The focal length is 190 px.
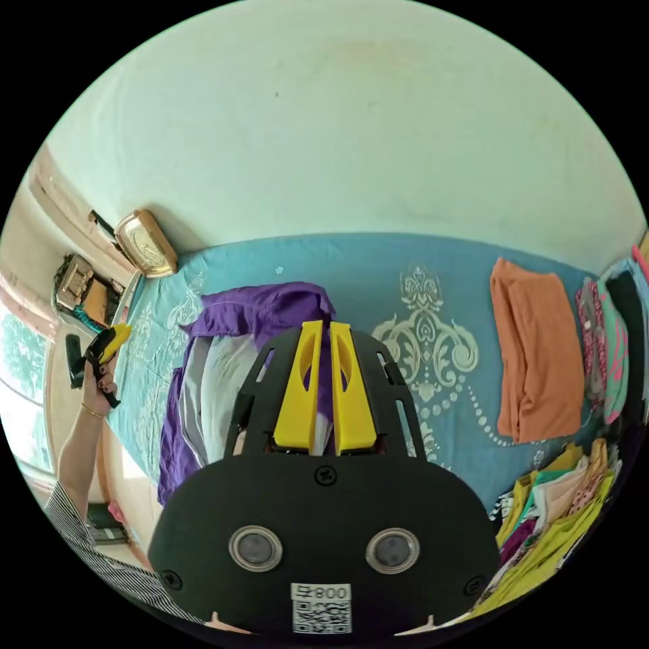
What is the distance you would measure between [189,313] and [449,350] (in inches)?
29.31

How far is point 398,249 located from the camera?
1.446 feet

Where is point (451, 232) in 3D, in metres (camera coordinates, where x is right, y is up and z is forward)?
(0.340, 0.266, 0.414)

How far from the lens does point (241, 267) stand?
1.781 feet

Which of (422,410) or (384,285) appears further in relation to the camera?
(384,285)

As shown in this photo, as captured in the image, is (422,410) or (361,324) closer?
(422,410)

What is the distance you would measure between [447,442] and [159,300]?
1.070 metres

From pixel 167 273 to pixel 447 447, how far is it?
1.117 m

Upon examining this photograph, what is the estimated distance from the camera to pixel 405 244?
0.443 m

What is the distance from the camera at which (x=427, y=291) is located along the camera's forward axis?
386mm

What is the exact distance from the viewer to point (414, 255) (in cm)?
42.6

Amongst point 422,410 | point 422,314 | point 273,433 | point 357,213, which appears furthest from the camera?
point 357,213

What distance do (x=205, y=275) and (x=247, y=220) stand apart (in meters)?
0.250

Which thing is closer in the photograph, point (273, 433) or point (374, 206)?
point (273, 433)

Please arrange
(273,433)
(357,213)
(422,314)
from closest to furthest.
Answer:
(273,433), (422,314), (357,213)

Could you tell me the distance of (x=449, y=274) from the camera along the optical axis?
0.388 meters

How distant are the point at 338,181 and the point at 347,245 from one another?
0.166 m

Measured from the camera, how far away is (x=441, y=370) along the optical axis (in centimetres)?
32.4

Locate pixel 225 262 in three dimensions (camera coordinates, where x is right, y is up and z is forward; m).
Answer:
(-0.348, 0.229, 0.573)

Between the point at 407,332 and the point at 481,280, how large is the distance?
24.9cm

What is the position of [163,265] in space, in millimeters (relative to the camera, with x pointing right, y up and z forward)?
(-749, 293, 645)

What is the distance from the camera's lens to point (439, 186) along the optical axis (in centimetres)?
31.1

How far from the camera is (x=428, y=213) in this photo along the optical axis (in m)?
0.387
